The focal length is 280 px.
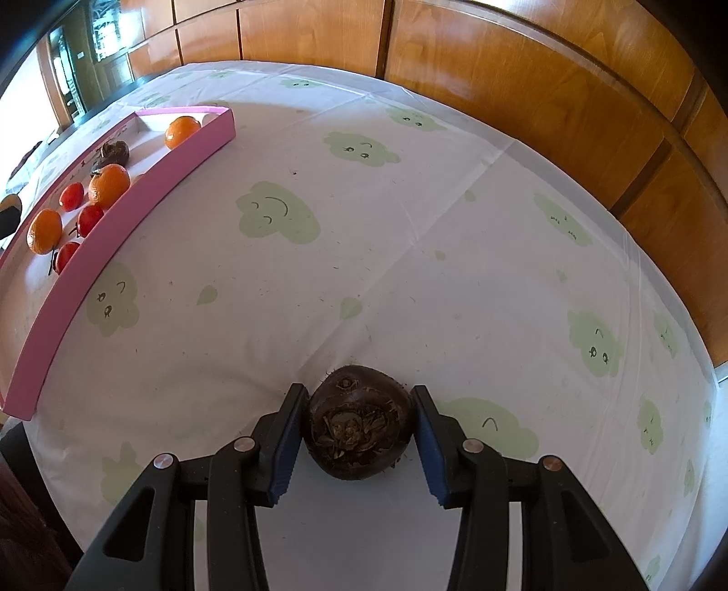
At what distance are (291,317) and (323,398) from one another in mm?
49

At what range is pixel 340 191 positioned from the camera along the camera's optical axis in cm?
17.5

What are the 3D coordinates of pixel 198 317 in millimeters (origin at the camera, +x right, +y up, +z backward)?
(-83, 0, -129)

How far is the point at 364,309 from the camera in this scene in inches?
5.49

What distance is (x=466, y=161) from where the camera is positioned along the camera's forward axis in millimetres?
207

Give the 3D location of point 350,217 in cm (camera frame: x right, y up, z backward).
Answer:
(-0.5, 6.2, -16.5)

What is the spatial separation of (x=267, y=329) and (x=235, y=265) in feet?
0.147

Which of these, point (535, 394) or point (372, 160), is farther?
point (372, 160)

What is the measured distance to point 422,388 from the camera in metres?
0.112

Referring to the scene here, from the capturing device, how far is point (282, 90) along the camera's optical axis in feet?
0.824

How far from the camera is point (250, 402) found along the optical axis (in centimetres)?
11.5

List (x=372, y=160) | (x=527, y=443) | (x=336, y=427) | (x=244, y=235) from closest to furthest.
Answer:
1. (x=336, y=427)
2. (x=527, y=443)
3. (x=244, y=235)
4. (x=372, y=160)

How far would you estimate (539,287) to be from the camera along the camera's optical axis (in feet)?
0.516

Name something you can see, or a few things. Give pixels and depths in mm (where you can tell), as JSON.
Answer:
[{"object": "tablecloth", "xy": [409, 237], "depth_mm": 162}, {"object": "dark brown fruit", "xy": [359, 430], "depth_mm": 93}, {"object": "blown-out window", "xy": [27, 109]}]

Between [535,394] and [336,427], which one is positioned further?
[535,394]

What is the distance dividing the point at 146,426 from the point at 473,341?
0.569ft

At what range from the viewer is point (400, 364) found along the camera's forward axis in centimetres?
12.9

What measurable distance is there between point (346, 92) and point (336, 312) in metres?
0.287
